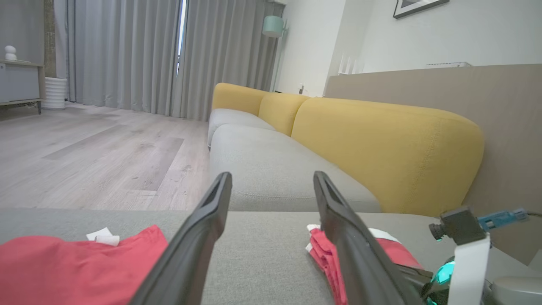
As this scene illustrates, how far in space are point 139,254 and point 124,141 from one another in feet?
6.078

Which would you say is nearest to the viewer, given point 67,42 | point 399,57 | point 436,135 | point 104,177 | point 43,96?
point 436,135

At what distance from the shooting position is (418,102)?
101.5 centimetres

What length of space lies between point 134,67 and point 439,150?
3.640m

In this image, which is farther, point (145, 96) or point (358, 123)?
point (145, 96)

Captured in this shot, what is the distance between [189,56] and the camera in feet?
10.104

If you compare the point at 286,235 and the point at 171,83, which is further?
the point at 171,83

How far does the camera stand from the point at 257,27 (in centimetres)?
319.6

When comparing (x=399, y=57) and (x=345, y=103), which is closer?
(x=345, y=103)

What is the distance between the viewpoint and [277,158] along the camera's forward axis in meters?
0.828

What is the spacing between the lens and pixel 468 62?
104.3 cm

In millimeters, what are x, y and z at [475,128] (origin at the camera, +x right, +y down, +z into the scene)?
(702, -114, 685)

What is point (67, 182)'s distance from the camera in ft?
3.254

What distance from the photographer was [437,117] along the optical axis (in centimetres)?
67.1

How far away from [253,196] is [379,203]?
1.608 ft

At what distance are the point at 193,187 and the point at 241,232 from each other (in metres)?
0.959

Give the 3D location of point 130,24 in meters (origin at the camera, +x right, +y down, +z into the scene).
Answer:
(-1.944, -1.901, 2.765)

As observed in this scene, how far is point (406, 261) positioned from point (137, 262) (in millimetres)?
335

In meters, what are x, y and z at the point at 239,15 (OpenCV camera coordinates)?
(-0.479, -2.212, 3.082)

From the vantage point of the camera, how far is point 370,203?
70.9 cm

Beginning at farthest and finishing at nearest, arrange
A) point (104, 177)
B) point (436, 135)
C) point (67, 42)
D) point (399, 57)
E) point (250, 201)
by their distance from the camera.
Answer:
point (67, 42) > point (399, 57) > point (104, 177) > point (436, 135) > point (250, 201)

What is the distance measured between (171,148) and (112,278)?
1.784 m

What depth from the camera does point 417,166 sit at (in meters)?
0.680
